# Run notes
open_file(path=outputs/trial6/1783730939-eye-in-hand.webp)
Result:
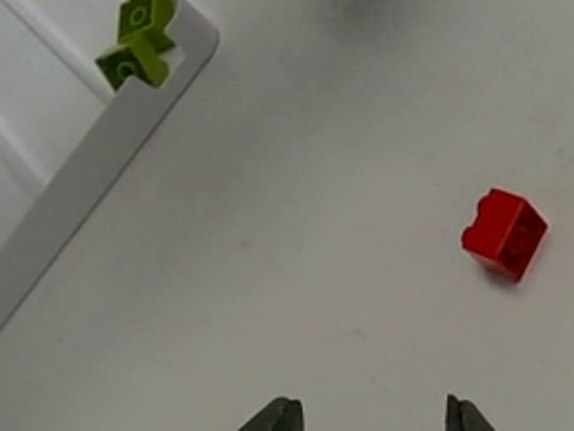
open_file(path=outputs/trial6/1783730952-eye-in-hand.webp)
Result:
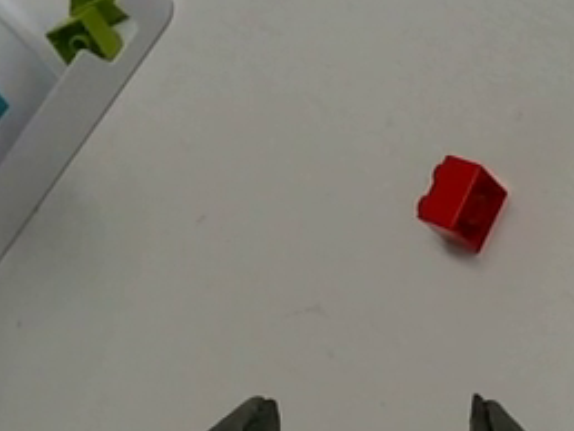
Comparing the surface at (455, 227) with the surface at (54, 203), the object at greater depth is the surface at (54, 203).
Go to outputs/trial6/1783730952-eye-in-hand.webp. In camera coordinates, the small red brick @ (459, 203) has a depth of 0.372 meters.
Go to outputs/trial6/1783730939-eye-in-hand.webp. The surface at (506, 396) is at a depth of 0.382 meters.
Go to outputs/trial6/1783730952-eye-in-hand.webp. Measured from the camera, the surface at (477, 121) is 0.419 meters away.
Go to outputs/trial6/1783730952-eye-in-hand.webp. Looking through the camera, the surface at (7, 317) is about 0.573 meters away.
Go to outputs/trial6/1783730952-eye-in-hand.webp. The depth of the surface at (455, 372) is 0.378 meters.
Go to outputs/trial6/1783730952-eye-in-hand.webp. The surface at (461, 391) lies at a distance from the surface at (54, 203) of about 0.317 meters.
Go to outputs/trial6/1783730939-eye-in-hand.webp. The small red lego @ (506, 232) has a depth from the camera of 0.381 meters.
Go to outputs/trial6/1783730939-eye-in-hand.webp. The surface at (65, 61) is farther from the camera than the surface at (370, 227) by 0.215 meters.
